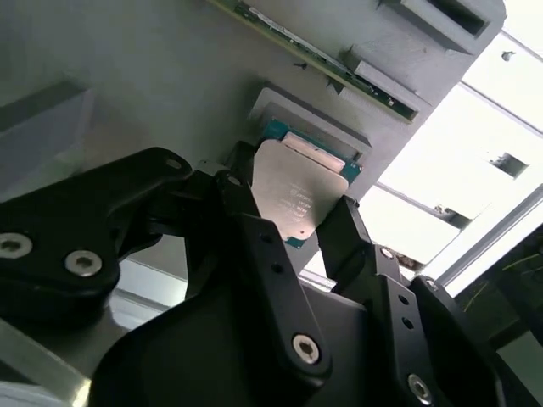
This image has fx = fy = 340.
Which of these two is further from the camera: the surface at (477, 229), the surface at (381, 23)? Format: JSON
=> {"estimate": "surface at (477, 229)"}
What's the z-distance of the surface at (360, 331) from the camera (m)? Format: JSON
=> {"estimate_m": 0.085}
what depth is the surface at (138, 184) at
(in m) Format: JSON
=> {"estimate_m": 0.092}
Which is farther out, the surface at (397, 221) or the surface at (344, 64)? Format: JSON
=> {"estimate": "surface at (397, 221)"}
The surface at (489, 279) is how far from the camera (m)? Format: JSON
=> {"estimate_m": 1.261}
